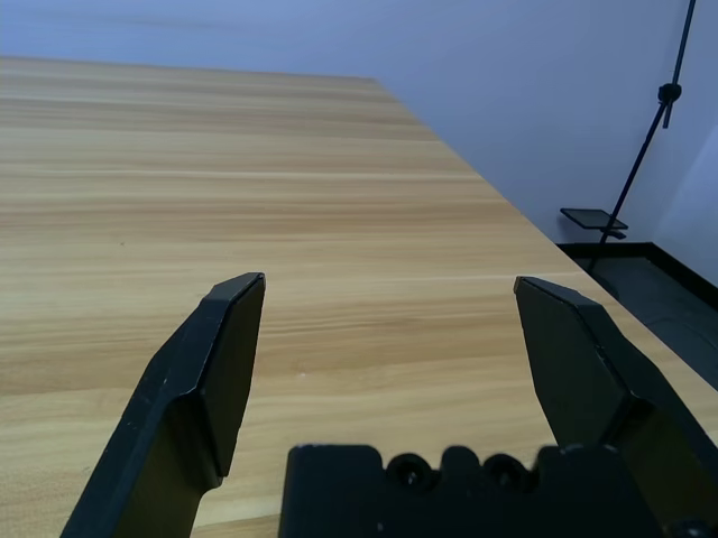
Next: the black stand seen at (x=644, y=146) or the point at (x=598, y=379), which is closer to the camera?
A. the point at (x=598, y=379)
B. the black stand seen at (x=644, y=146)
A. the point at (x=598, y=379)
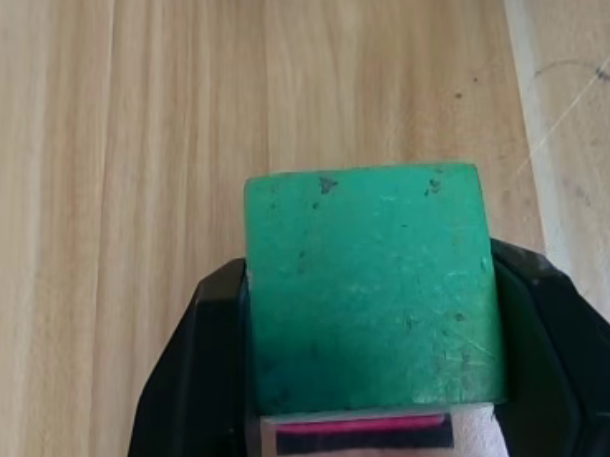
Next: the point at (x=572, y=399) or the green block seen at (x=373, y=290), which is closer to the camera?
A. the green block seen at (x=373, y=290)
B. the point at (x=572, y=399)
B. the point at (x=572, y=399)
